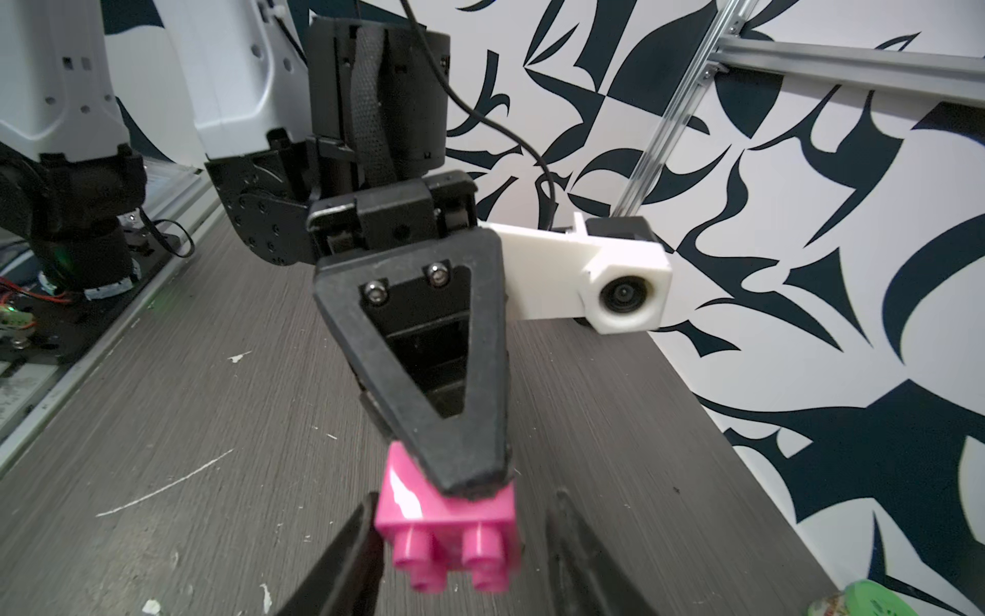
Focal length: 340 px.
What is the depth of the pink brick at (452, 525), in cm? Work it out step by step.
Real size ~ 3.2 cm
Edges: (376, 510), (518, 539)
Size in the image = sqrt((518 - 376)**2 + (539 - 510)**2) = 145 px
Depth = focal length * real size / size in the image = 340 * 3.2 / 145 = 7.5 cm
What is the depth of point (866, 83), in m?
0.395
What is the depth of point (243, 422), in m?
0.298
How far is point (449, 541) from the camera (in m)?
0.078
